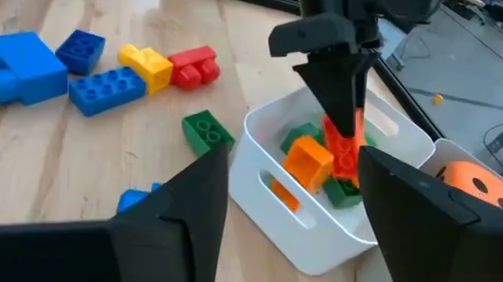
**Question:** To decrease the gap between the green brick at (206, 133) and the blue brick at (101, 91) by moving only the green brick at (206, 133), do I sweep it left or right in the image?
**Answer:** Left.

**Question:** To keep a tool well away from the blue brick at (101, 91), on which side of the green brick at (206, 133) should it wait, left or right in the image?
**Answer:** Right.

